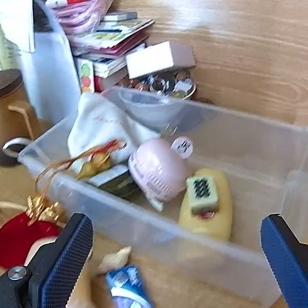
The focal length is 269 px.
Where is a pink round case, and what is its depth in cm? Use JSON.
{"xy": [157, 168], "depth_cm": 24.1}
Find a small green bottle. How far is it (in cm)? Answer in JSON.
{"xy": [114, 181], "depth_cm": 24.1}
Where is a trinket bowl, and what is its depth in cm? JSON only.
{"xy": [166, 85], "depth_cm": 36.3}
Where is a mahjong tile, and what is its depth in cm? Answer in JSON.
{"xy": [201, 189], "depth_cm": 23.3}
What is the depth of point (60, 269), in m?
0.076
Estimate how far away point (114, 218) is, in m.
0.202
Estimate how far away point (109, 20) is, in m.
0.350
